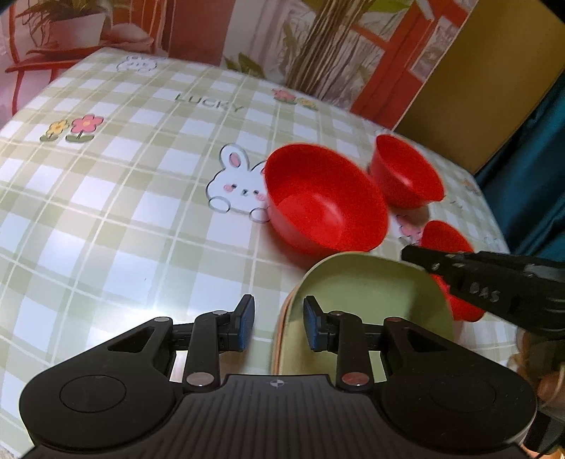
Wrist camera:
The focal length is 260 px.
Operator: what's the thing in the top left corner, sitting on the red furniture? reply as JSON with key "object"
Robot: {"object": "plant pot"}
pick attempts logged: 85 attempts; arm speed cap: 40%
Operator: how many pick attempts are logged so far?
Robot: 85 pick attempts are logged so far.
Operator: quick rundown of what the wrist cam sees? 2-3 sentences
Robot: A black gripper is reaching over a table with a pale checked covering printed with bunnies and flowers. A light green bowl-like piece is at the gripper fingers, with several red cup-like containers just beyond it. Red furniture is visible in the background.
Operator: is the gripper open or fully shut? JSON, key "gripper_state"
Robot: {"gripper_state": "open"}
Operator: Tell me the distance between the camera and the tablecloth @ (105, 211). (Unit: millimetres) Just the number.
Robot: 169
